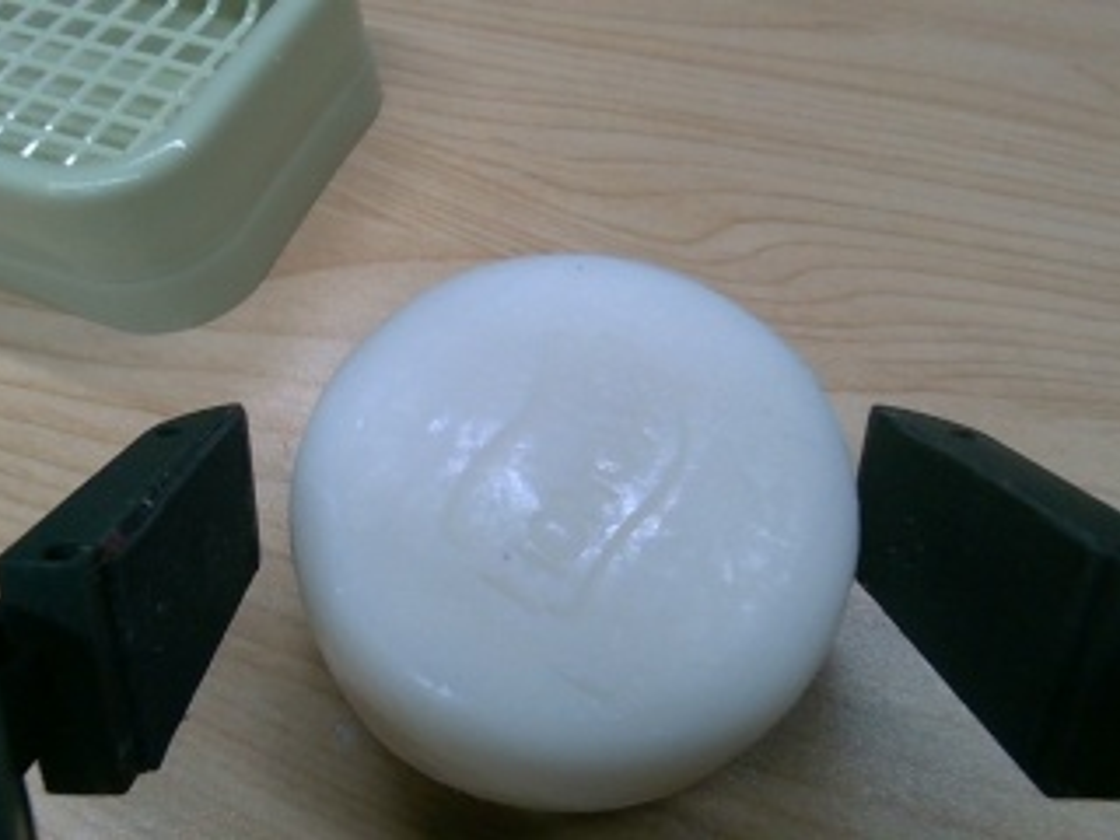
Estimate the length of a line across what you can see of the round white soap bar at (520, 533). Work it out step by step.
Physical size ≈ 6.1 cm
Opposite edges: (292, 533), (855, 533)
Size in the image = 855 − 292 = 563 px
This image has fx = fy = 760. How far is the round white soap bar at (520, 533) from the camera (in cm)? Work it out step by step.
Distance from the camera = focal length × physical size / size in the image = 760 × 6.1 / 563 = 8.2 cm
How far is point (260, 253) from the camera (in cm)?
14.2
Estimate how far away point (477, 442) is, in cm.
8.6
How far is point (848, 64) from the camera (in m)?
0.171
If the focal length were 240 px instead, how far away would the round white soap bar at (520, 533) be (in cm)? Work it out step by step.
Distance from the camera = focal length × physical size / size in the image = 240 × 6.1 / 563 = 2.6 cm
